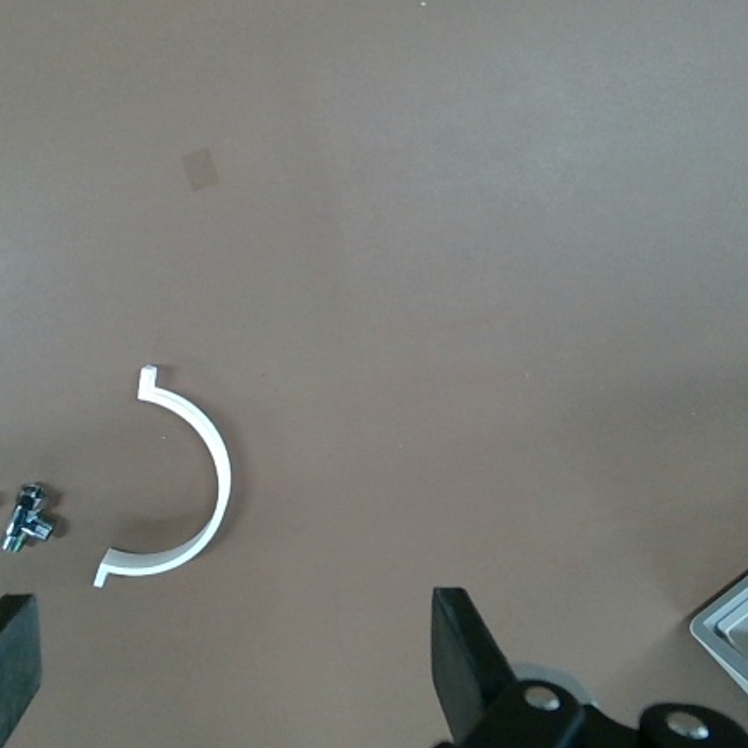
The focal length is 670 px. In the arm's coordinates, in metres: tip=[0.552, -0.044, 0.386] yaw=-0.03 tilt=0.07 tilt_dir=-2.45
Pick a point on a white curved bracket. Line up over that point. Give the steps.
White curved bracket: at (124, 563)
Going straight down, the gripper lands at: (292, 366)
Gap right in the picture ≈ -0.147 m
Gap up in the picture ≈ -0.166 m
Picture right, in the arm's axes = (cos(yaw), sin(yaw)) = (cos(-0.03), sin(-0.03)) = (1.000, -0.030)
Picture up, in the arm's axes = (-sin(yaw), cos(yaw)) = (0.030, 1.000)
Move = gap right · picture right + gap up · picture up = -0.147 · (1.000, -0.030) + (-0.166) · (0.030, 1.000) = (-0.152, -0.162) m
New position = tip + move = (0.552, -0.044) + (-0.152, -0.162) = (0.400, -0.206) m
Distance to move = √((-0.152)² + (-0.162)²) = 0.222 m
Already lined up (within 0.02 m)? 0.222 ≥ 0.02, so no
